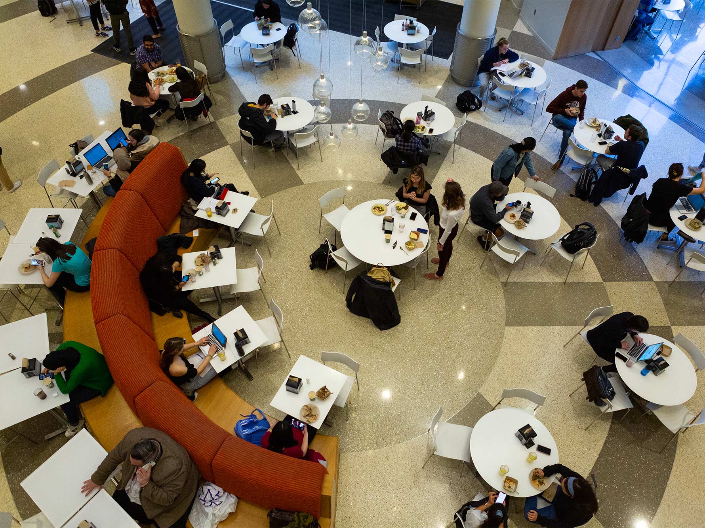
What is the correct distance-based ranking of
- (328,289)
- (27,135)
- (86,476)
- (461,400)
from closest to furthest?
(86,476), (461,400), (328,289), (27,135)

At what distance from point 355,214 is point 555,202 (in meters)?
3.96

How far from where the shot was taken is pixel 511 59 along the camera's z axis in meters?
10.2

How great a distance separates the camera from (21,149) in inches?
369

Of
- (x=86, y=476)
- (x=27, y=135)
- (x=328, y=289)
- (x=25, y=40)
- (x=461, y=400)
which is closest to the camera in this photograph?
(x=86, y=476)

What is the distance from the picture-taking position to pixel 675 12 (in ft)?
35.1

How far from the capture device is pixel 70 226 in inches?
279

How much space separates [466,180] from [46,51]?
1085 centimetres

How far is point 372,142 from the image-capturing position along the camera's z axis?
31.8 feet

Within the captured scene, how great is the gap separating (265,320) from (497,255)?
12.7 feet

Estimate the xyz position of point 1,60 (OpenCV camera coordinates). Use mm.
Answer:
(-8459, -4911, 11547)

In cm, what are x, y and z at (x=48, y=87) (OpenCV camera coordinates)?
(-688, -401, 1083)

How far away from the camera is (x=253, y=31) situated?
1105cm

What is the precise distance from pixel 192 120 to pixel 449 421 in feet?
26.4

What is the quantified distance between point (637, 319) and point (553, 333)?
4.27 feet

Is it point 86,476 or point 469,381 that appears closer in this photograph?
point 86,476

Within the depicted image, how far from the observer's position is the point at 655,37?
11.4 metres

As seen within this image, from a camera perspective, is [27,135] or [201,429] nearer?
[201,429]

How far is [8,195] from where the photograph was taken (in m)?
8.54

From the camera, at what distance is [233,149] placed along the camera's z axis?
9.52 metres

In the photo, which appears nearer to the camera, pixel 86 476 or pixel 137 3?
pixel 86 476

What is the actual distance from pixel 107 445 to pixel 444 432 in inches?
151

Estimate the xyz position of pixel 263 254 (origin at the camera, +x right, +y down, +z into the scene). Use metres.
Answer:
(-1.45, -0.16, 7.79)
